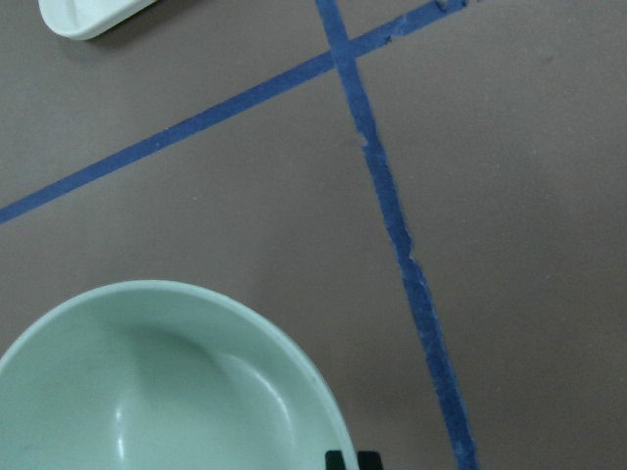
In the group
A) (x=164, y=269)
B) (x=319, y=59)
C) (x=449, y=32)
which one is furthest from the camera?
(x=164, y=269)

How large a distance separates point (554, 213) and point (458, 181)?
0.039 meters

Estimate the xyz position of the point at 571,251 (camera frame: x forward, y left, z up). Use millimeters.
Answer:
(178, -101, -7)

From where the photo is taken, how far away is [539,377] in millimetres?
179

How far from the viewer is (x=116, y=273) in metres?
0.257

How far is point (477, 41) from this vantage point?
19.6cm

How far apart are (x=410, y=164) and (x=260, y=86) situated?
3.51 inches

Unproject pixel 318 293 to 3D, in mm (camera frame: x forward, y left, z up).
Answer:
(214, -2, -28)

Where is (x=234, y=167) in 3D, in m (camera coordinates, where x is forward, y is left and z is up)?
(0.235, 0.042, 0.034)

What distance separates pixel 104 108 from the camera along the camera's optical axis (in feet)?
0.882

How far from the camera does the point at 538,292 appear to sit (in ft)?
0.595

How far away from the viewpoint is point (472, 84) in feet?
0.642

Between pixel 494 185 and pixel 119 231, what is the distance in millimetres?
200

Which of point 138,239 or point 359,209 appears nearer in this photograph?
point 359,209

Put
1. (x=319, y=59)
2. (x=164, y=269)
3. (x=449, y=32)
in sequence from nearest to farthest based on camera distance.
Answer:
(x=449, y=32)
(x=319, y=59)
(x=164, y=269)

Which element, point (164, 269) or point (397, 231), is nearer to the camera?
point (397, 231)

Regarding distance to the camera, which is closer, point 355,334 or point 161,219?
point 355,334

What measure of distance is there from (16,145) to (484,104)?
0.936ft

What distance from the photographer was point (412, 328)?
197mm

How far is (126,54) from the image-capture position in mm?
266

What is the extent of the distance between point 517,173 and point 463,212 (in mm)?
26

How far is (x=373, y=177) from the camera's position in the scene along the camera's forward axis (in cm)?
20.8

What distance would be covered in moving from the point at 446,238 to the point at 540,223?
0.037 m
